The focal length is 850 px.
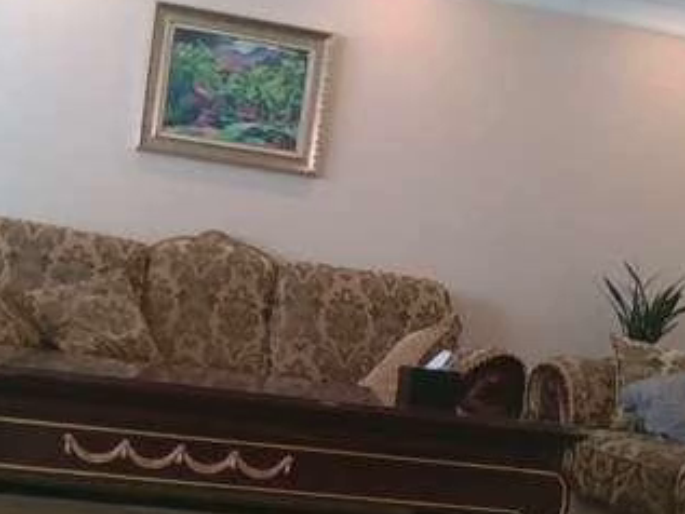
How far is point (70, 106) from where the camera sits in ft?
12.39

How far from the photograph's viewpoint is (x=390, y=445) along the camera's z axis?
175.8 centimetres

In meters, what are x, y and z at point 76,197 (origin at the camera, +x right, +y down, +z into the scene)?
(-1.171, -0.256, 3.749)

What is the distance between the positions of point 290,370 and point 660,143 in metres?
2.23

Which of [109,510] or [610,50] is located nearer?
[109,510]

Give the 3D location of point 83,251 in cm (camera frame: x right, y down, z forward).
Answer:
(-105.6, -1.8, 344.2)

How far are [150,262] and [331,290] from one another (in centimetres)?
76.7

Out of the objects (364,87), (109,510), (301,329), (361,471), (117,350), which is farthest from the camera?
(364,87)

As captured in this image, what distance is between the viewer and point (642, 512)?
2180 millimetres

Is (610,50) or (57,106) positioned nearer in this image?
(57,106)

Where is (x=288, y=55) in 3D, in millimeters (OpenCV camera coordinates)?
(-248, -906, 3963)

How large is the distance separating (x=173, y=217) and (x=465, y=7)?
1.70 metres

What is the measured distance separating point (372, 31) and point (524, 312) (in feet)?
4.92

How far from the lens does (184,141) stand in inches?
151.79

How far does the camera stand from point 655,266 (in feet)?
13.93

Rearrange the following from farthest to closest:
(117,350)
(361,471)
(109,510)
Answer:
(117,350)
(109,510)
(361,471)

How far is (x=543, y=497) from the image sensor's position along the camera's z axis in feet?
5.98

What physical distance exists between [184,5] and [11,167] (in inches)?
41.23

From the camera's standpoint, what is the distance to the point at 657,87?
4330 millimetres

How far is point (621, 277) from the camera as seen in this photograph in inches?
165.77

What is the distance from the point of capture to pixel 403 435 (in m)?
1.76

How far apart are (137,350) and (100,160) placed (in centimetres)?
107.2
